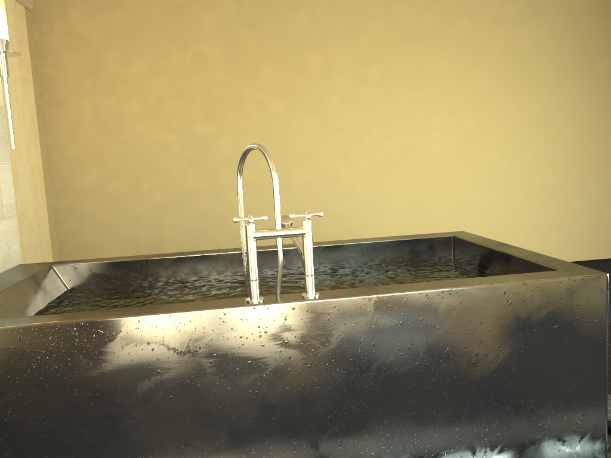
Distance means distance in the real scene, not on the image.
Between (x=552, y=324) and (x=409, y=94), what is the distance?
3.61 m

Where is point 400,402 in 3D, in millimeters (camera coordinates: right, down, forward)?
(285, 544, 1586)

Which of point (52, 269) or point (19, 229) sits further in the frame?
point (19, 229)

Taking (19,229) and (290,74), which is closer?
(19,229)

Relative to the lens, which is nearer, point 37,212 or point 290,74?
point 37,212

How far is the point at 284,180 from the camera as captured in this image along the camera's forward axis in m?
4.84

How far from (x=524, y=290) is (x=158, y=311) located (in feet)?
3.55

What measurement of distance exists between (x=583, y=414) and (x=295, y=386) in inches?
36.3

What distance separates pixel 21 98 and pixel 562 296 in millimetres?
4015

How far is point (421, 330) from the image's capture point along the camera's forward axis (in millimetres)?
1572

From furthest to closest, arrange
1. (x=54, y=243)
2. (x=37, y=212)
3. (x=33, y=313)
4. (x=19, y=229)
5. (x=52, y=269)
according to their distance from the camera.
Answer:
(x=54, y=243) → (x=37, y=212) → (x=19, y=229) → (x=52, y=269) → (x=33, y=313)

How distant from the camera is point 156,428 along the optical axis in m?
1.50

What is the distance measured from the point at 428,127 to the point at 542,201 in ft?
4.48

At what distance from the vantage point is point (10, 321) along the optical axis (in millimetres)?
1473

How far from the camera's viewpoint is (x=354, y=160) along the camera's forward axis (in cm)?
490

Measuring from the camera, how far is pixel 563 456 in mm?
1677

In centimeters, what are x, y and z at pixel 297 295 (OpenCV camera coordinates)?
(-2, 22, 158)

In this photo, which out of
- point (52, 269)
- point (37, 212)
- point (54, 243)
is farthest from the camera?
point (54, 243)

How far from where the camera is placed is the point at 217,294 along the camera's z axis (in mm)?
2111

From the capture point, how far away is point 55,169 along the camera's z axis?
4578 mm

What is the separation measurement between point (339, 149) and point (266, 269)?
2602 mm

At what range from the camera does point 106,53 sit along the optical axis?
4.53 metres

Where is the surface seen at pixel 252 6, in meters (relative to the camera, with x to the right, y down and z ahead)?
(-0.46, -1.88, 4.64)
